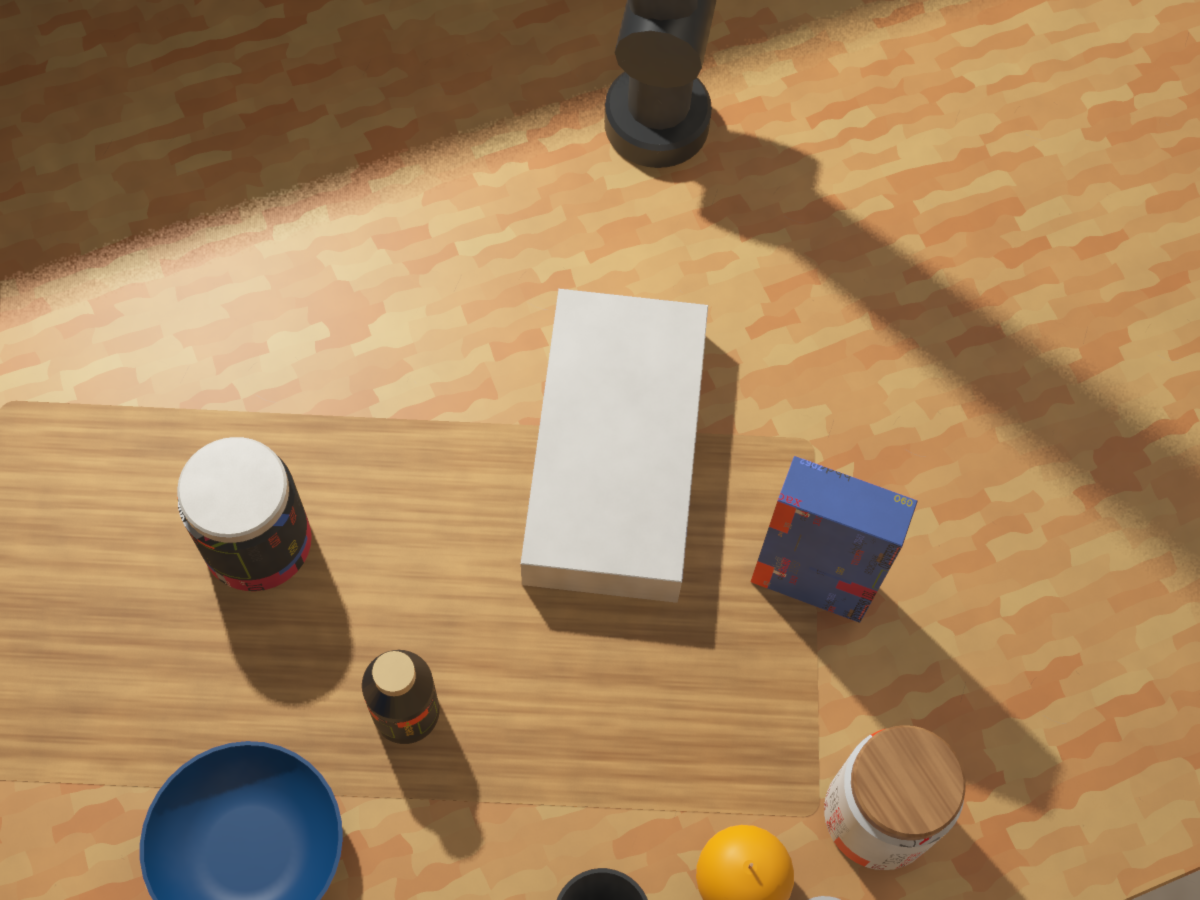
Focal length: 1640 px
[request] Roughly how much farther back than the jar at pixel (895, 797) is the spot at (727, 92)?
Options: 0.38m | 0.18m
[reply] 0.38m
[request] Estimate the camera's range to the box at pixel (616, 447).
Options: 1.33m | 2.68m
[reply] 1.33m
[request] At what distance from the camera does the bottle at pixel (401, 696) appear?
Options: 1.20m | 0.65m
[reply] 1.20m
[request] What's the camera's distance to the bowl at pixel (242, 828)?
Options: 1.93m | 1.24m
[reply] 1.24m
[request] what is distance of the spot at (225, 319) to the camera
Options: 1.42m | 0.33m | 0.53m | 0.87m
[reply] 1.42m
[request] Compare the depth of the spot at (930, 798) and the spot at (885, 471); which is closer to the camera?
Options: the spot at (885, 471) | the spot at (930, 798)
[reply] the spot at (930, 798)
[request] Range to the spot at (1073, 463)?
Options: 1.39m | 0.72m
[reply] 1.39m
